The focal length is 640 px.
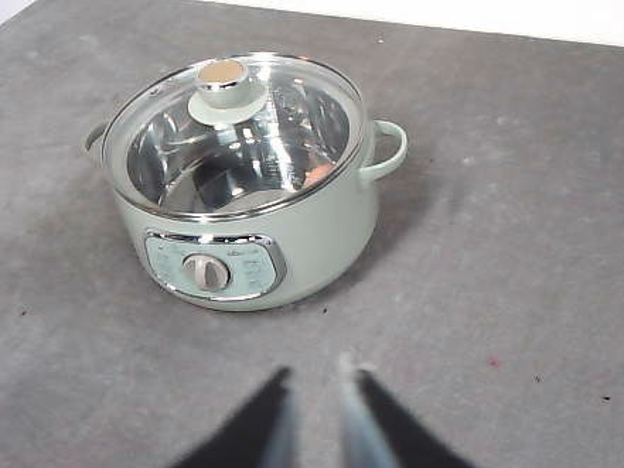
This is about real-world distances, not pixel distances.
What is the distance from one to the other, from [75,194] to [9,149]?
0.15 metres

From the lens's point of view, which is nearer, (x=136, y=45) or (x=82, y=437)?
(x=82, y=437)

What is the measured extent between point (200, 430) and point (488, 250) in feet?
1.04

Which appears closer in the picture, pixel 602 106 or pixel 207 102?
pixel 207 102

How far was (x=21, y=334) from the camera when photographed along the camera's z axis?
61.9 centimetres

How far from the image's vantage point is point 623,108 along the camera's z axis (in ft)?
2.44

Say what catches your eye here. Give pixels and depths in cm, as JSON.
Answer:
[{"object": "grey table", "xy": [545, 259], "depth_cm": 60.2}, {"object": "pot", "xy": [244, 209], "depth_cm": 50.7}]

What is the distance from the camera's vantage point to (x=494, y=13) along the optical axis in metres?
0.89

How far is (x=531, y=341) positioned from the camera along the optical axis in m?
0.54

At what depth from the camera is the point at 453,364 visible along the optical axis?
21.08 inches

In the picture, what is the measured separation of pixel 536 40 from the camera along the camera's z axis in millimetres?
871

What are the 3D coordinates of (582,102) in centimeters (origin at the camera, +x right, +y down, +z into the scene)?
(32.2, -15.7, 76.2)

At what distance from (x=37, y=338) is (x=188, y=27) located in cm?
59.2

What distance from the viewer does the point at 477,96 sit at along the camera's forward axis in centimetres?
79.6

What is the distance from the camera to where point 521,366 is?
525mm

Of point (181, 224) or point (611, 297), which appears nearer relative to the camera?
point (181, 224)

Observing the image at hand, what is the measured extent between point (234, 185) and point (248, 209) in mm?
190

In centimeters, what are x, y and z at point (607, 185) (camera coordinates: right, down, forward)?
(30.6, -5.0, 65.8)
